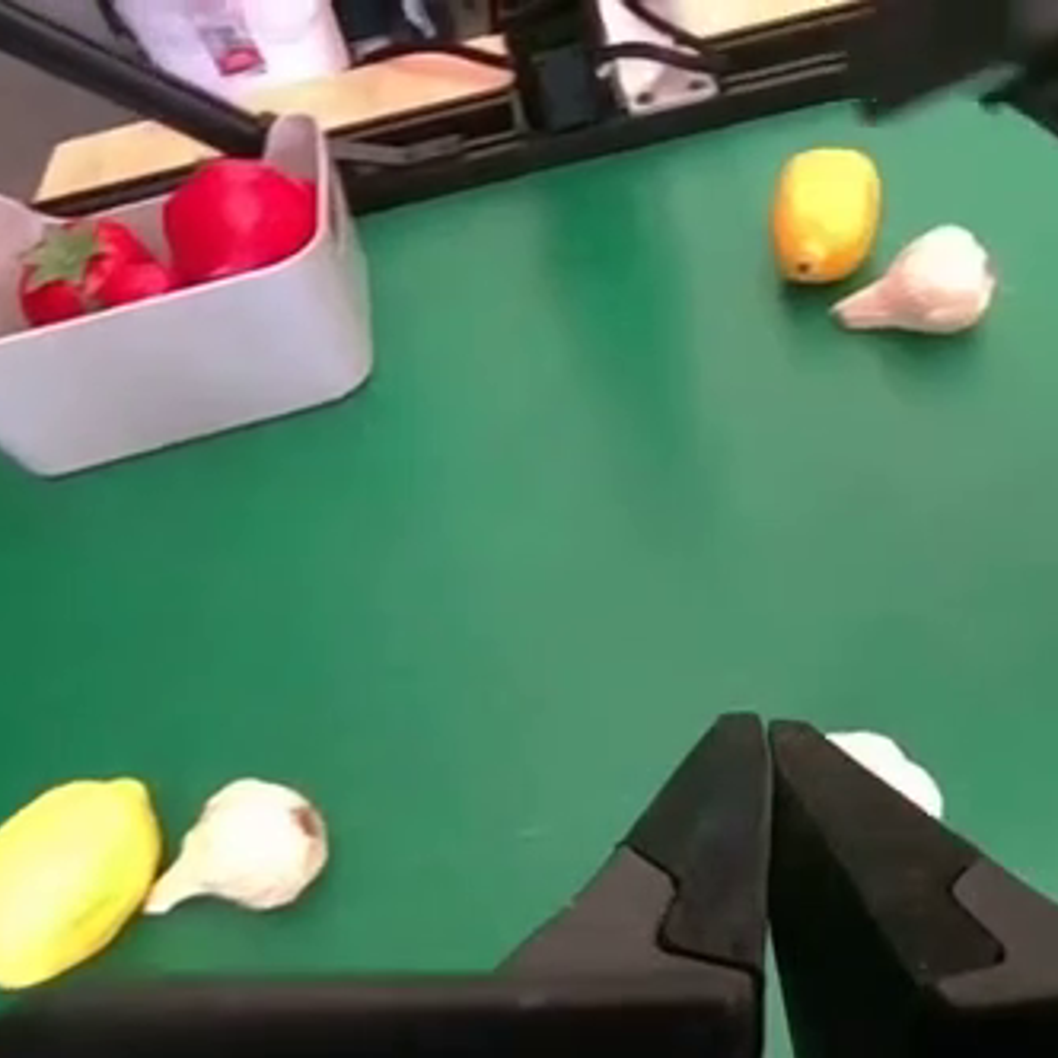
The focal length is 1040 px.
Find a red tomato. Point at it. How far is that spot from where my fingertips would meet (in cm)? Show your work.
Where the fingertips would meet: pixel (778, 759), depth ≈ 10.9 cm
Red tomato: pixel (243, 208), depth ≈ 43.6 cm
Ahead = object depth - fingertip depth = 43.6 - 10.9 = 32.7 cm
Right of the fingertips ≈ -19.4 cm
Down from the fingertips ≈ -17.7 cm
Distance = √(ahead² + right² + down²) = √(32.7² + (-19.4)² + (-17.7)²) = 41.9 cm
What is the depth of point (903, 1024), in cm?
6.3
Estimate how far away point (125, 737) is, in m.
0.40
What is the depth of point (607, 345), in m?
0.50
